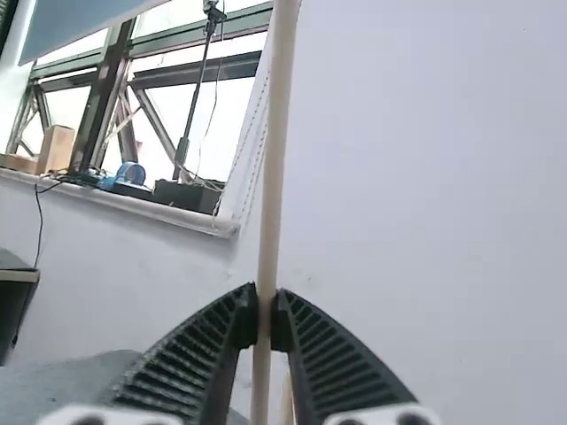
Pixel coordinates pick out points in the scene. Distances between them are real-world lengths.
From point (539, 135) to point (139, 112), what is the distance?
1048mm

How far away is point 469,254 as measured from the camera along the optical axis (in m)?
0.449

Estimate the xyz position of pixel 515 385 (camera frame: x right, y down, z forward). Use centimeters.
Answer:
(23.7, 17.8, 40.4)

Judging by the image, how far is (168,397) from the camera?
3.14 inches

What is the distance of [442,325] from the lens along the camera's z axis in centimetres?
45.2

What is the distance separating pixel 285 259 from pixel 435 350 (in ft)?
0.758

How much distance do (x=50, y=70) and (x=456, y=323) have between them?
69.01 inches

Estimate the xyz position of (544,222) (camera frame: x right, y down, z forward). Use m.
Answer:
(0.270, 0.015, 0.412)

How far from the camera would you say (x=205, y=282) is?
0.684 meters

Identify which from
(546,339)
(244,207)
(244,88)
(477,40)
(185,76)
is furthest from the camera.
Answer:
(185,76)

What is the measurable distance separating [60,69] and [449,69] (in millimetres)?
1561

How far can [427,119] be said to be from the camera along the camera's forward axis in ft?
1.637

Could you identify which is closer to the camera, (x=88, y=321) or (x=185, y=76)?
(x=88, y=321)

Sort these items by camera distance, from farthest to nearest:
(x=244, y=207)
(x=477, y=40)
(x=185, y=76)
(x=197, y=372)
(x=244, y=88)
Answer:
(x=185, y=76) → (x=244, y=88) → (x=244, y=207) → (x=477, y=40) → (x=197, y=372)

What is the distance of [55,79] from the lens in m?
1.599

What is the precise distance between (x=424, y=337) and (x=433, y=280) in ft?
0.217

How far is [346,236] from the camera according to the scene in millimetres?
539

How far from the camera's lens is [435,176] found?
0.483 metres

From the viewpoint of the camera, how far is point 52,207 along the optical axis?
3.551ft

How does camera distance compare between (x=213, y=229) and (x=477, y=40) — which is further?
(x=213, y=229)

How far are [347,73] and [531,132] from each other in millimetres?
254

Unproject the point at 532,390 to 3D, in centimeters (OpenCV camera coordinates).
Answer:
(24.9, 18.0, 39.4)

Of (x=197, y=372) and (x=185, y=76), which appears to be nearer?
(x=197, y=372)
